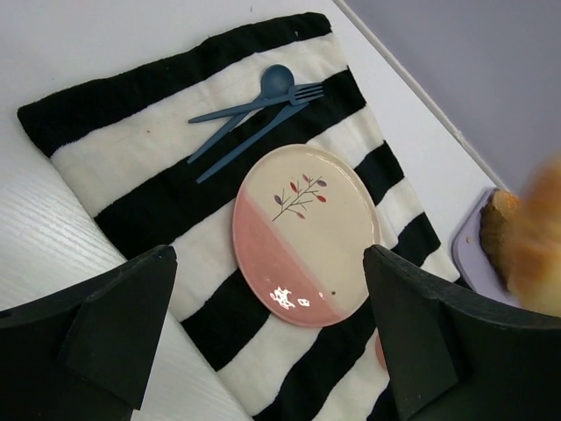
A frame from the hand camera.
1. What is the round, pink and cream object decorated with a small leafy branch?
A plate.
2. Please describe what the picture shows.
A pink and cream plate and some dark blue utensils rest on a black and white striped cloth on a white surface, with two dark gripper fingers in the foreground.
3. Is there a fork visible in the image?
Yes, there is.
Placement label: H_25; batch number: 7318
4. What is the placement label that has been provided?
The placement label is H_25.
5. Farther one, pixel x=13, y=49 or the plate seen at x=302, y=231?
the plate seen at x=302, y=231
